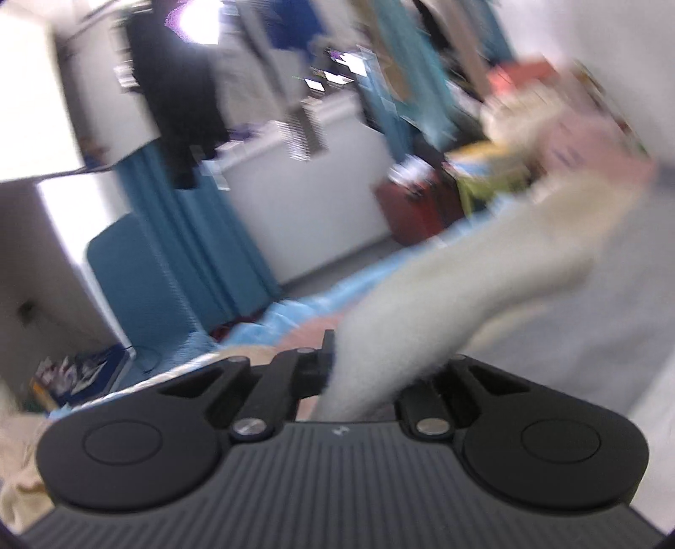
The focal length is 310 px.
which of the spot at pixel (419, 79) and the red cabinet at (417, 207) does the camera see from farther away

The red cabinet at (417, 207)

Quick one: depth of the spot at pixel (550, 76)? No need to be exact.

1.09 meters

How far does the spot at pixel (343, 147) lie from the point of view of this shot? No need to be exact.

1.88 meters

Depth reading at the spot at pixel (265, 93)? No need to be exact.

1.14 meters

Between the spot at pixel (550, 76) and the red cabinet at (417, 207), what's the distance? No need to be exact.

1.01 meters

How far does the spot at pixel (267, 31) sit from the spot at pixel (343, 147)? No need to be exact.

0.94 meters

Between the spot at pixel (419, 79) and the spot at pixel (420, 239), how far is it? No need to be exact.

0.86 meters

